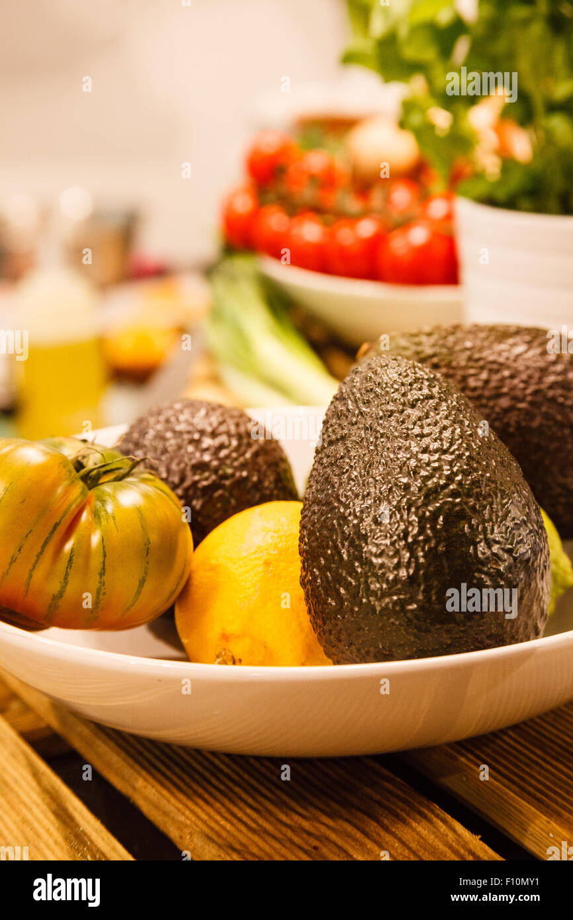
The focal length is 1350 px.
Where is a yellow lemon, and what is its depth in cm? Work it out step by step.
Location: (249, 594)
Endpoints: (241, 663), (259, 505)
Span in the image = √((259 − 241)² + (663 − 505)²) = 159 px
Real span ≈ 6.2 cm
Distance = focal length × real span ÷ span in the image = 1350 × 6.2 ÷ 159 = 52.6 cm
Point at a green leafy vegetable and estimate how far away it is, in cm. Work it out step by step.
Location: (262, 339)
Endpoints: (216, 266), (303, 404)
Span in the image = √((303 − 216)² + (404 − 266)²) = 163 px
Real span ≈ 10.5 cm
Distance = focal length × real span ÷ span in the image = 1350 × 10.5 ÷ 163 = 87.0 cm
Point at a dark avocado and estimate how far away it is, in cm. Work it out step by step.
Location: (415, 523)
Endpoints: (374, 357), (449, 652)
Span in the image = √((449 − 374)² + (652 − 357)²) = 304 px
Real span ≈ 11.4 cm
Distance = focal length × real span ÷ span in the image = 1350 × 11.4 ÷ 304 = 50.6 cm
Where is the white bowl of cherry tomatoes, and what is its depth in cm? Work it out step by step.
Location: (349, 235)
Endpoints: (247, 179), (461, 298)
Span in the image = √((461 − 247)² + (298 − 179)²) = 245 px
Real span ≈ 16.3 cm
Distance = focal length × real span ÷ span in the image = 1350 × 16.3 ÷ 245 = 89.8 cm
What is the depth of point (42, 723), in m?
0.554
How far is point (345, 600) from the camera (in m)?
0.501
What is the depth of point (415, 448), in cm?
50.8
